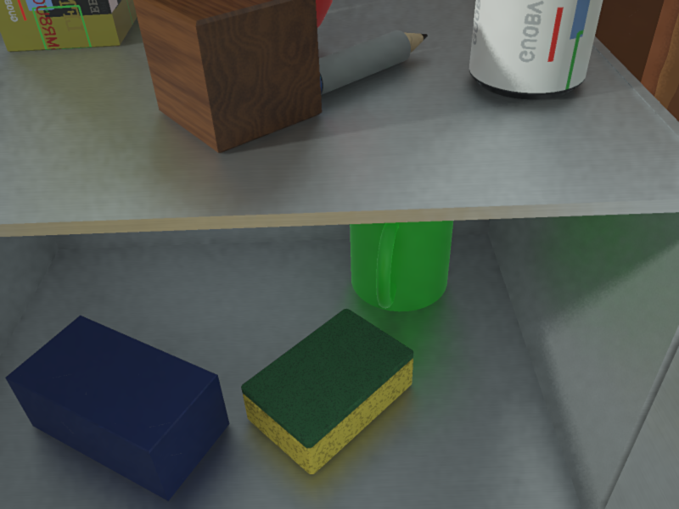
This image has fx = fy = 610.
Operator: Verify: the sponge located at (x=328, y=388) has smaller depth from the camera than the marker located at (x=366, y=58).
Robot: No.
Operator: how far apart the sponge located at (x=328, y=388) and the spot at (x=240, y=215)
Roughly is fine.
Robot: ~21 cm.
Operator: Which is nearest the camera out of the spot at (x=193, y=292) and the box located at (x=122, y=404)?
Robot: The box located at (x=122, y=404).
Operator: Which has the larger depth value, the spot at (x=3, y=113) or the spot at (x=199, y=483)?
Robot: The spot at (x=199, y=483).
